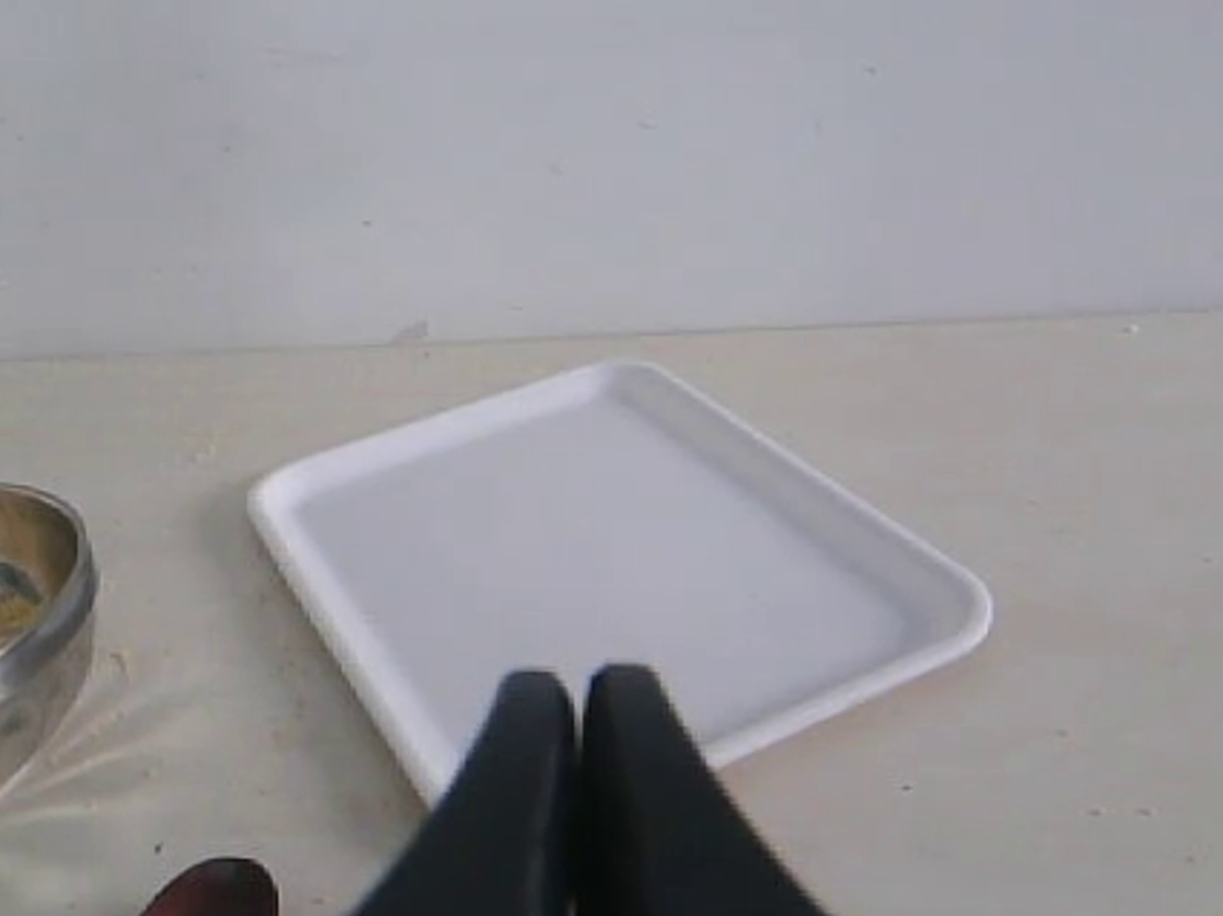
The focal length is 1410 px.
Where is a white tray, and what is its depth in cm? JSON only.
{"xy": [581, 521], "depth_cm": 55.2}
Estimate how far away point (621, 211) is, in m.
0.673
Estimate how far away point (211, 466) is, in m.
0.631
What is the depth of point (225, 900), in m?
0.389
